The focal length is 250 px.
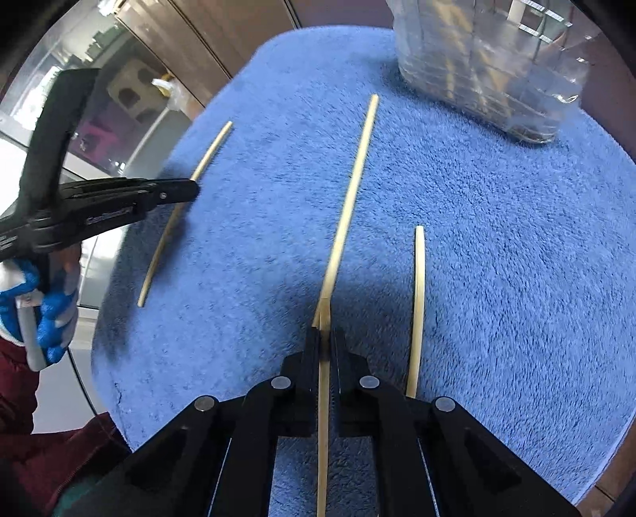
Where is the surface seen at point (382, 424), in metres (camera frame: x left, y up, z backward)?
(-0.017, -0.044, -0.058)

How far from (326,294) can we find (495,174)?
137 mm

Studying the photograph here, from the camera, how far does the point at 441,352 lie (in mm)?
117

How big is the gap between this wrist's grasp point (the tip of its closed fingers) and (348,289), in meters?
0.030

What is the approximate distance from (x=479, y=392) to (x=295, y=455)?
0.121 metres

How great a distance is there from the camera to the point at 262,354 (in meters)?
0.144

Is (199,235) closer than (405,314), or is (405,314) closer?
(405,314)

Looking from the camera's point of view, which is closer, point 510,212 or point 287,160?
point 510,212

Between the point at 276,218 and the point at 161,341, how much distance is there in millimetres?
145

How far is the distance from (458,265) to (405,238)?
35 mm

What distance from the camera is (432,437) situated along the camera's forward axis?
57mm

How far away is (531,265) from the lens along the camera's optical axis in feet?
0.358

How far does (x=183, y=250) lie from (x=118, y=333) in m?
0.140

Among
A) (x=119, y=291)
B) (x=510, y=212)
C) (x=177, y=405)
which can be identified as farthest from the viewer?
(x=119, y=291)

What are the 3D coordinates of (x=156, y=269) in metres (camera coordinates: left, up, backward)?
(0.153, 0.002, -0.186)

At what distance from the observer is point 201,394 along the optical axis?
151 mm

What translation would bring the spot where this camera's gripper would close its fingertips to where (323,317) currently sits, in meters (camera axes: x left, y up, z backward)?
(0.001, 0.011, -0.007)

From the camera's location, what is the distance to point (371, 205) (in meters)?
0.143

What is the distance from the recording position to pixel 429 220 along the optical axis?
5.20 inches

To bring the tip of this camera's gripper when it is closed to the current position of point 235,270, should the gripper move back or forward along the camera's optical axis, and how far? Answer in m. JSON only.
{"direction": "forward", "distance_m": 0.031}

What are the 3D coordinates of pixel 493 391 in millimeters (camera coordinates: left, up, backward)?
(-98, -70, -103)

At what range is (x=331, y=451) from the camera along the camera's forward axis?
12.2 cm

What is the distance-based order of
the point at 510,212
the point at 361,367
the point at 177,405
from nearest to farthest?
the point at 361,367
the point at 510,212
the point at 177,405

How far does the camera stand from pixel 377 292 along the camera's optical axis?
133 millimetres

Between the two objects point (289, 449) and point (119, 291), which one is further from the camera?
point (119, 291)

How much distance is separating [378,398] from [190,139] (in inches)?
11.21

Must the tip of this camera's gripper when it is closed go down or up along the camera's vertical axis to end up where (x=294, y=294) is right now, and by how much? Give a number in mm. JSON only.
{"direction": "up", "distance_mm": 22}
